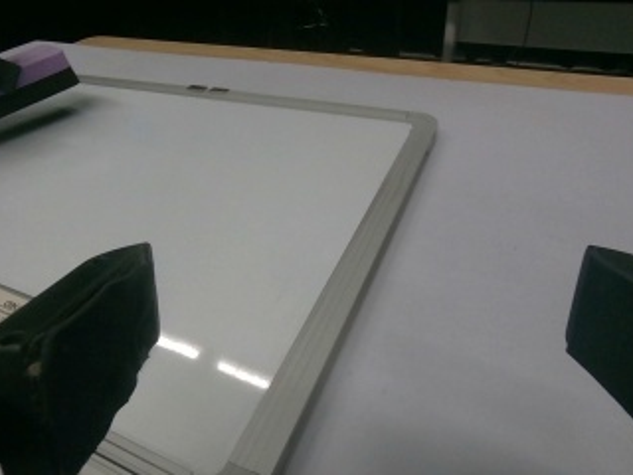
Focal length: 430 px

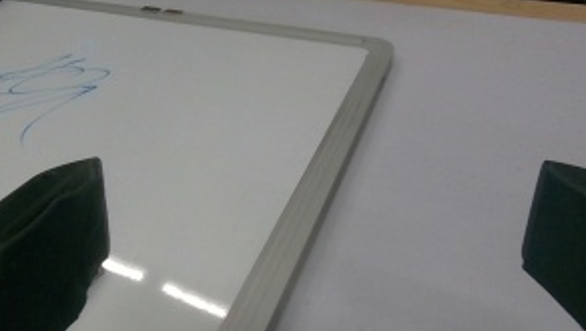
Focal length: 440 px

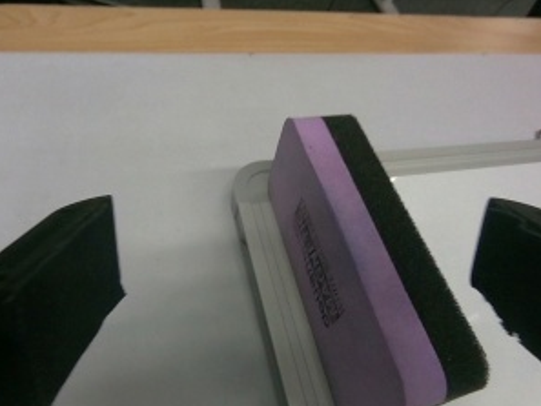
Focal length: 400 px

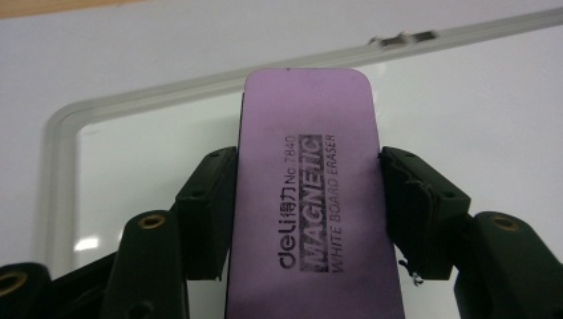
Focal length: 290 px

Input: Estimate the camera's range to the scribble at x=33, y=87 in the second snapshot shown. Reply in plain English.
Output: The scribble at x=33, y=87 in the second snapshot shown has a depth from the camera of 303 mm.
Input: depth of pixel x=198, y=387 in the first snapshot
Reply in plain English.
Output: The camera's distance to pixel x=198, y=387 in the first snapshot comes out to 174 mm.
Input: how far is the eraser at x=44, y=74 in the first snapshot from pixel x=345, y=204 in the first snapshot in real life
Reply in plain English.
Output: The direct distance between pixel x=345, y=204 in the first snapshot and the eraser at x=44, y=74 in the first snapshot works out to 278 mm.
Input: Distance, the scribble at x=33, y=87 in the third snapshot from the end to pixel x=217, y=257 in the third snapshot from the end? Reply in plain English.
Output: The distance of the scribble at x=33, y=87 in the third snapshot from the end from pixel x=217, y=257 in the third snapshot from the end is about 214 mm.
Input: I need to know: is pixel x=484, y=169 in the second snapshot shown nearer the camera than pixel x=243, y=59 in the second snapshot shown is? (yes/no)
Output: yes
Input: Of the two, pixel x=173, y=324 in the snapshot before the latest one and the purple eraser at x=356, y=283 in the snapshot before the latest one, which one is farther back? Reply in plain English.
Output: Of the two, pixel x=173, y=324 in the snapshot before the latest one and the purple eraser at x=356, y=283 in the snapshot before the latest one, the farther is pixel x=173, y=324 in the snapshot before the latest one.
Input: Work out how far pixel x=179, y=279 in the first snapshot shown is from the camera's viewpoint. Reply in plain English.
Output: The distance from the camera to pixel x=179, y=279 in the first snapshot shown is 220 mm.
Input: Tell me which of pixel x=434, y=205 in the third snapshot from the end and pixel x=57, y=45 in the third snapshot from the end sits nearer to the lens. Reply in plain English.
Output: Checking pixel x=434, y=205 in the third snapshot from the end against pixel x=57, y=45 in the third snapshot from the end, the one with less depth is pixel x=434, y=205 in the third snapshot from the end.
